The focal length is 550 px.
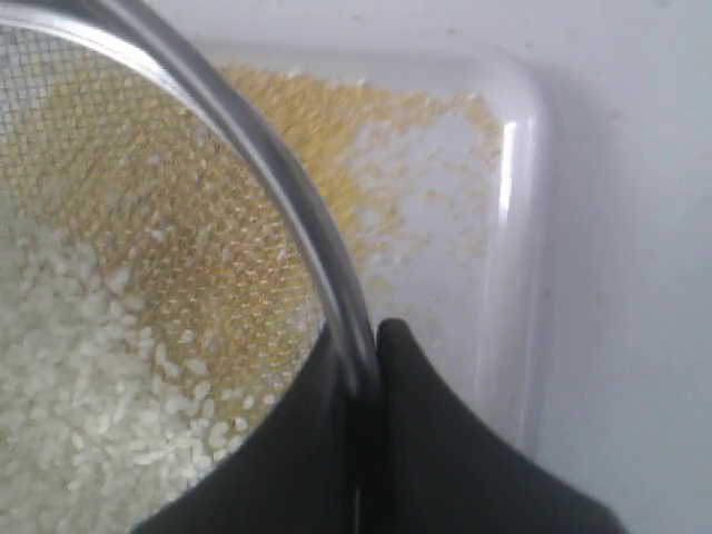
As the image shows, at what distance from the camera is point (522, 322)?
210mm

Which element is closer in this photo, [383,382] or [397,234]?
[383,382]

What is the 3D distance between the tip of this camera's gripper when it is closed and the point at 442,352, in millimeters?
99

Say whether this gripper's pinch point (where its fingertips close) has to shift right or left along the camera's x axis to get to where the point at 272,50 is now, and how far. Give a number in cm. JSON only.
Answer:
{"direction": "left", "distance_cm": 3.2}

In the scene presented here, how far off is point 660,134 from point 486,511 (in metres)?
0.190

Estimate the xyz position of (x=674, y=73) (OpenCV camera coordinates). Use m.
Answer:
(0.121, -0.064, 0.209)

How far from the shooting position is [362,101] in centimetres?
21.4

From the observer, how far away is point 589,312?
0.209 meters

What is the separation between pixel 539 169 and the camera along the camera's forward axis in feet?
0.691

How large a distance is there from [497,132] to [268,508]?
0.178m

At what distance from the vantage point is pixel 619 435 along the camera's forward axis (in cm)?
20.8

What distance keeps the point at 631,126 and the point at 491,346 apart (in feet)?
0.324

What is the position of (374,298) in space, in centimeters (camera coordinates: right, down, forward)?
(0.8, 2.2, 21.3)

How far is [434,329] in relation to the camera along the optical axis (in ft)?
0.698

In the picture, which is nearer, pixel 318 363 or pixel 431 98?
pixel 318 363

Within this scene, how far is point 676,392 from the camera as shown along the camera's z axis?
20.7cm

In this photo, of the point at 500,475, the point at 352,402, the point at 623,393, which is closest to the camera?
the point at 500,475

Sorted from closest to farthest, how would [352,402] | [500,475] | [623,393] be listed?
[500,475], [352,402], [623,393]

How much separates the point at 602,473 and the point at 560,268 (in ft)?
0.257

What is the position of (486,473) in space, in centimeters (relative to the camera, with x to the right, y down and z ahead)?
(1.7, 3.0, 7.2)

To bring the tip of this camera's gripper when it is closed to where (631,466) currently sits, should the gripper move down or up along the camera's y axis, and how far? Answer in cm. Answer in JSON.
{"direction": "down", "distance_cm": 5.2}

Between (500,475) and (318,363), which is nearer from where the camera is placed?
(500,475)

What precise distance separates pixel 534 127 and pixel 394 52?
0.201ft

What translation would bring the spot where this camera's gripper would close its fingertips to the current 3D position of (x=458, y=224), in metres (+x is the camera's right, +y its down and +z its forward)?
(0.041, -0.039, 0.092)

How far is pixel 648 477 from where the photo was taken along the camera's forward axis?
0.681 ft

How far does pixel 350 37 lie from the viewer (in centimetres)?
21.6

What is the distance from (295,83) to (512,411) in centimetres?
15.1
